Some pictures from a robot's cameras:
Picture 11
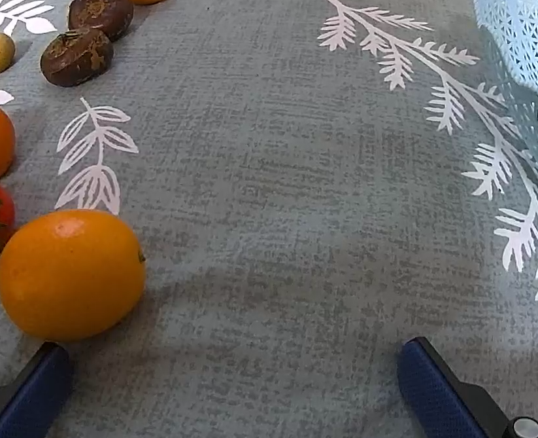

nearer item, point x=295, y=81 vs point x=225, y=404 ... point x=225, y=404
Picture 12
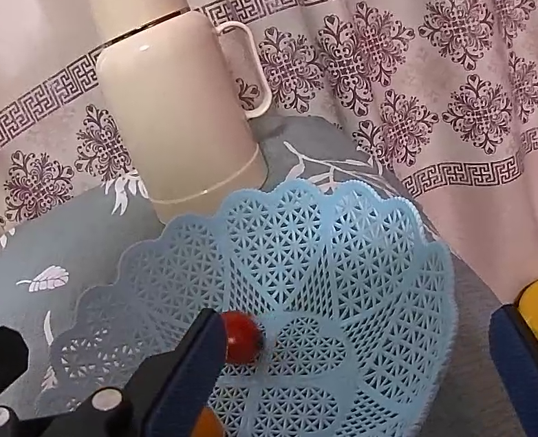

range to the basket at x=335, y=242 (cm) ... 24.5
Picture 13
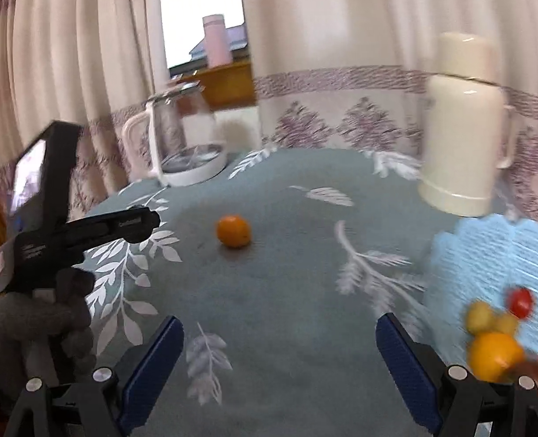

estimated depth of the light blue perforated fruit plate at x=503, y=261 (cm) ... 18.9
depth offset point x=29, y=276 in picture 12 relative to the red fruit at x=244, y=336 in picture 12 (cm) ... 21.4
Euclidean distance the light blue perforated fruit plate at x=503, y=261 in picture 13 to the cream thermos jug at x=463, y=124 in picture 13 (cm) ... 17.2
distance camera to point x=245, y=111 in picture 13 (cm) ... 65.6
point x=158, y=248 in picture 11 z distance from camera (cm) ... 12.9
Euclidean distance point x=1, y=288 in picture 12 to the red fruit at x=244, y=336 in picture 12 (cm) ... 38.5
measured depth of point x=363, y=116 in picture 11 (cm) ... 16.8
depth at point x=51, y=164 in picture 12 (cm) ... 61.9
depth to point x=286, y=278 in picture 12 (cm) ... 26.0
